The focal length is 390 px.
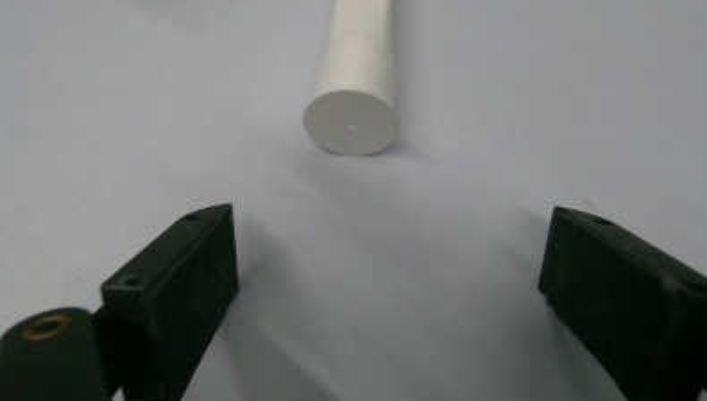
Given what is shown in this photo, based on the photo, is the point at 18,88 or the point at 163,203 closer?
the point at 163,203

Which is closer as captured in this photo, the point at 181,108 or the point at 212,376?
the point at 212,376

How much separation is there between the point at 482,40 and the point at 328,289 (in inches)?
4.27

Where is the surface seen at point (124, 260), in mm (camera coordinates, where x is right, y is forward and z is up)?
(-62, 104, -16)

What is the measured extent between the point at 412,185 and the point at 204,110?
7.3 centimetres

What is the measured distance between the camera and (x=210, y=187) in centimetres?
11.5

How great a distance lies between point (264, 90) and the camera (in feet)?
0.436

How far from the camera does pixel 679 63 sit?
13.9 centimetres

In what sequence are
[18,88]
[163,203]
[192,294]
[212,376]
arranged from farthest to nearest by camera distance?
[18,88], [163,203], [212,376], [192,294]

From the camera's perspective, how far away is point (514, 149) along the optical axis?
0.400 feet

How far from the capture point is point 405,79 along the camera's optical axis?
0.135 meters

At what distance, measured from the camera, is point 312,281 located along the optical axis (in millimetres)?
102

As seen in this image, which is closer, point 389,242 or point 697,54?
point 389,242

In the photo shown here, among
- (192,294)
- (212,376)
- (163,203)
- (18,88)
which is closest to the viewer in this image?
(192,294)

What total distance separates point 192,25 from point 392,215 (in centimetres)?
11.0

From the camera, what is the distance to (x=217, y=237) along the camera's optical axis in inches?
2.99

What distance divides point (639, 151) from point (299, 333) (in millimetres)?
116

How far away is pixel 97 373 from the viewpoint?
0.046 m

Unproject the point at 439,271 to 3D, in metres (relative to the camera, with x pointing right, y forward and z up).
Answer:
(0.023, 0.104, -0.019)

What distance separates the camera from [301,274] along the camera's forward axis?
0.339 ft

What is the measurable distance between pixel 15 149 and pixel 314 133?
97 millimetres

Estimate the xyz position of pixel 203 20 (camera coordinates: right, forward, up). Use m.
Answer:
(-0.059, 0.150, 0.070)

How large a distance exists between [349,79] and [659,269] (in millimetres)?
75
